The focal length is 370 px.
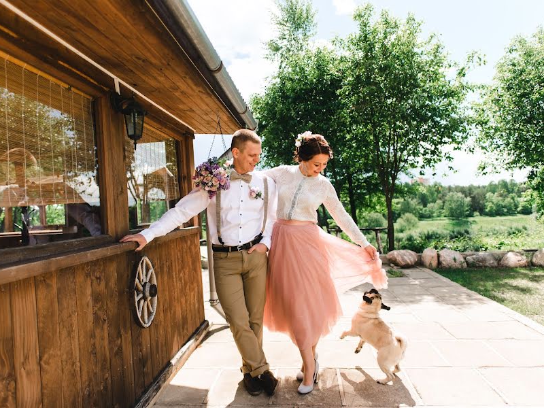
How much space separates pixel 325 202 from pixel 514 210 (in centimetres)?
2062

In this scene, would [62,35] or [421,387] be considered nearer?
[62,35]

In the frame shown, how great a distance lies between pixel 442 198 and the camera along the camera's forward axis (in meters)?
21.1

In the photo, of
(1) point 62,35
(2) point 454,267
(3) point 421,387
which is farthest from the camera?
(2) point 454,267

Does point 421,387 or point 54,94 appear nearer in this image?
point 54,94

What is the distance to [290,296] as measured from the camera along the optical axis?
289 cm

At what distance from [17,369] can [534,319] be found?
511 cm

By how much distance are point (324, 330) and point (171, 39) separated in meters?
2.36

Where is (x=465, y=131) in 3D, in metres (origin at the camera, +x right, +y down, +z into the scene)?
(5.14, -1.93, 9.86)

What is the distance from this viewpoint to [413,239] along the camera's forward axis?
11031 mm

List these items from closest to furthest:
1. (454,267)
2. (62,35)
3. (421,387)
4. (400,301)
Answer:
1. (62,35)
2. (421,387)
3. (400,301)
4. (454,267)

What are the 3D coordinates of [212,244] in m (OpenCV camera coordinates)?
(-0.46, 0.31, 2.85)

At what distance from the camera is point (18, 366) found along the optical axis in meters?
1.56

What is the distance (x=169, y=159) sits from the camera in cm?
416

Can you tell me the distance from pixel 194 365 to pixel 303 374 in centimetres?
112

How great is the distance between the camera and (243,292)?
2.88 meters

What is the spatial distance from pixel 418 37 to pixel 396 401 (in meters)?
9.75

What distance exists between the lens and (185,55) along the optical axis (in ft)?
7.91

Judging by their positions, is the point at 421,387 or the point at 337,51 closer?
the point at 421,387

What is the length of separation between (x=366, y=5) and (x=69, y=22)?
10.1 metres

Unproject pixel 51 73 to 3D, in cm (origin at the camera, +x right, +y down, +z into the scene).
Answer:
(-123, -73, 203)

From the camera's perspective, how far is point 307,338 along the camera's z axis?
9.18 feet

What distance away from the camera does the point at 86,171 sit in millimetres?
2400
